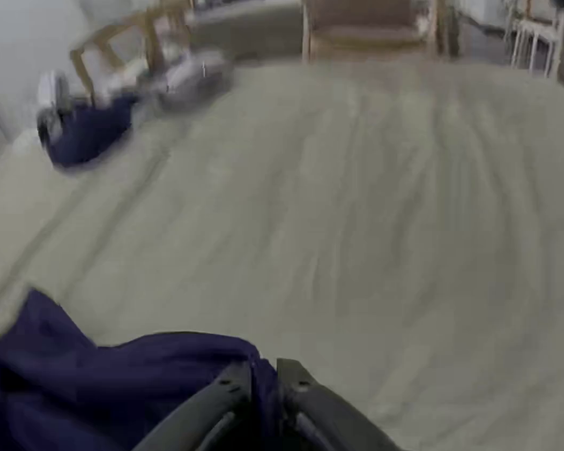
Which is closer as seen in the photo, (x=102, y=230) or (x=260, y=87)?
(x=102, y=230)

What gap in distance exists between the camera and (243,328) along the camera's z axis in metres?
0.24

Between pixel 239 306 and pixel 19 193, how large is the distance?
2.190 feet

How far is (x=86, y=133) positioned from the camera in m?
0.50

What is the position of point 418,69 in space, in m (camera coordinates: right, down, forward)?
(0.294, -0.331, 0.557)

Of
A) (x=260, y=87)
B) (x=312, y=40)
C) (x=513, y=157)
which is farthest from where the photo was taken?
(x=312, y=40)

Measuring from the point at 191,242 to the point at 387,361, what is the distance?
8.92 inches

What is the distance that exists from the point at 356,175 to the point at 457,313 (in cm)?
19.2

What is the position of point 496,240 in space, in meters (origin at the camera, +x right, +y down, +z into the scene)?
(0.211, 0.014, 0.253)

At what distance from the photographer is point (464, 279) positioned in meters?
0.24

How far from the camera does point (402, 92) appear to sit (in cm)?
48.4

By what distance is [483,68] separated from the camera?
1.782 ft

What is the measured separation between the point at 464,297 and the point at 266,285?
174 millimetres

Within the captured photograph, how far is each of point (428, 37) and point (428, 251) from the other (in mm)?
977

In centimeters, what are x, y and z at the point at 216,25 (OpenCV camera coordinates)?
(-37.3, -119.8, 154.7)

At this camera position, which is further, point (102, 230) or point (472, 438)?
point (102, 230)

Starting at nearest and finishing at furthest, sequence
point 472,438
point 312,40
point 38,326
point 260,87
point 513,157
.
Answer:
point 472,438, point 38,326, point 513,157, point 260,87, point 312,40

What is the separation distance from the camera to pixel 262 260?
11.39 inches

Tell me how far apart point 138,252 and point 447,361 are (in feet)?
1.07

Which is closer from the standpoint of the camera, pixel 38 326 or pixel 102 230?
pixel 38 326

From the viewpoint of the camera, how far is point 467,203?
0.29 m

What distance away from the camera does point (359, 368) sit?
207mm

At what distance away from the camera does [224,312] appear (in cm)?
25.8
